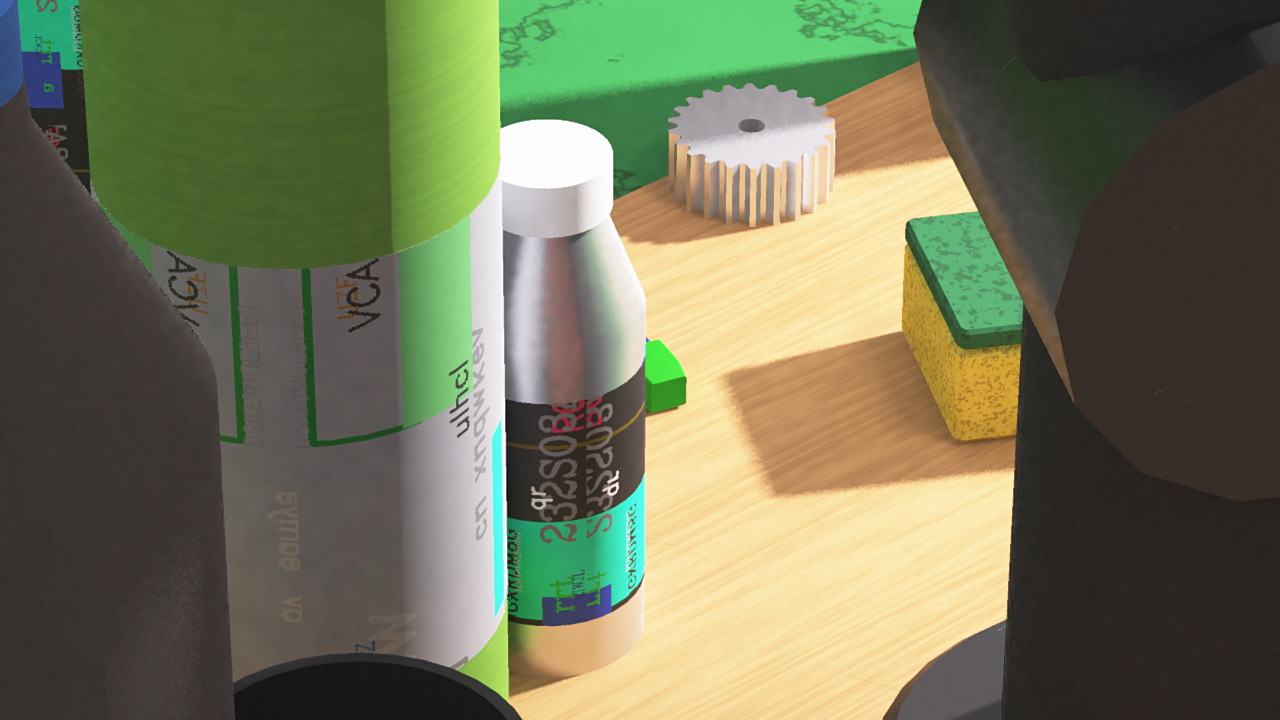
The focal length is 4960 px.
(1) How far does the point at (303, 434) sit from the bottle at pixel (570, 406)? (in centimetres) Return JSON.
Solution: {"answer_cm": 9.4}
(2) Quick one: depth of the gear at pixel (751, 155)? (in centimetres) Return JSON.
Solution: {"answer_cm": 133.1}
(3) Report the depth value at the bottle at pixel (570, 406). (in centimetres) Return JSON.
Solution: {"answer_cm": 112.5}
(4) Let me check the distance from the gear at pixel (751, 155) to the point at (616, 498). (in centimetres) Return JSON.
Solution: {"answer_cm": 20.7}
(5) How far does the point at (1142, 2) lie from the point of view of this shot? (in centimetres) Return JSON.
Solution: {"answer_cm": 93.7}
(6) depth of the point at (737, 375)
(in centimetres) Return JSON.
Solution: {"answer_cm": 127.5}
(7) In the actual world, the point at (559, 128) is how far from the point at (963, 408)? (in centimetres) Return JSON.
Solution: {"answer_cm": 16.7}
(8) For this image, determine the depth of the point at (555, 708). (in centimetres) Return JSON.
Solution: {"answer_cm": 115.6}
